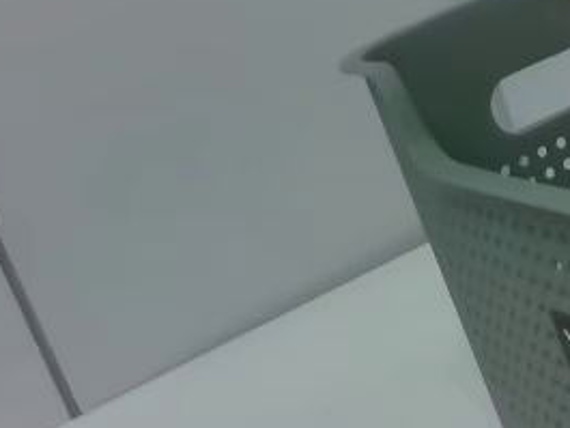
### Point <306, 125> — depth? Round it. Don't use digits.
ninety-one centimetres

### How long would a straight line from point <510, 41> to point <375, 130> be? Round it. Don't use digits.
thirty-five centimetres

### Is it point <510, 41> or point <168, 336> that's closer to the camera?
point <510, 41>

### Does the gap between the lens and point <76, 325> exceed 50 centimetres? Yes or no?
yes

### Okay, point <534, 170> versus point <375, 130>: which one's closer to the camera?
point <534, 170>

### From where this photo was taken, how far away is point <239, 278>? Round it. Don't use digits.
ninety-one centimetres

